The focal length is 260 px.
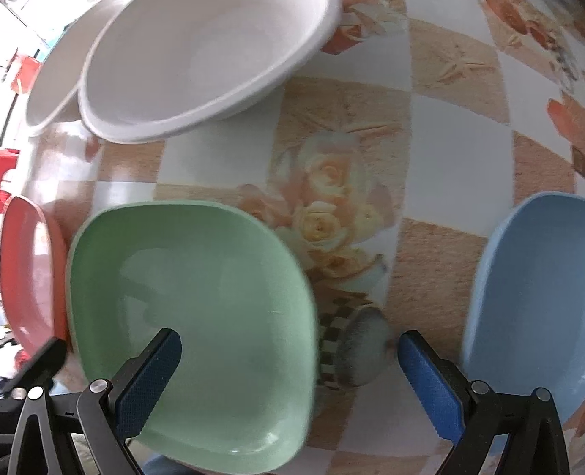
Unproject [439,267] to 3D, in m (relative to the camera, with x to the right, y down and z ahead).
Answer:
(0.076, 0.014, 0.120)

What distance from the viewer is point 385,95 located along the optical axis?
125mm

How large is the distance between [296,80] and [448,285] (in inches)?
5.56

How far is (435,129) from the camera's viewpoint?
0.391 ft

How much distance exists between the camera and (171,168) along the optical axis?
0.494ft

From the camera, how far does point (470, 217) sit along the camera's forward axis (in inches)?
4.54

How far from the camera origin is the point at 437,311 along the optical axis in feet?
0.392

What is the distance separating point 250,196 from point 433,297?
0.112 m

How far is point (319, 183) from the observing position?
0.434ft

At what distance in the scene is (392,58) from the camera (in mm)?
123

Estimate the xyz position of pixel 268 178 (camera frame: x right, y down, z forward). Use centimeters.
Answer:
(-1.3, -3.1, 13.8)

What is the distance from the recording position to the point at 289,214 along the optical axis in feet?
0.444

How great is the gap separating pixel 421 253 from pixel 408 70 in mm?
107

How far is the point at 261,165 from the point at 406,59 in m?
0.112

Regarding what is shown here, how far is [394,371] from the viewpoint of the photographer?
0.122 m

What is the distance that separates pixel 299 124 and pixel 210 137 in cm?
5.4

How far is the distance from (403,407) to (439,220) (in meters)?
0.109

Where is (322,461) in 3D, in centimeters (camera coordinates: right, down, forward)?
(2.2, 15.2, 13.0)
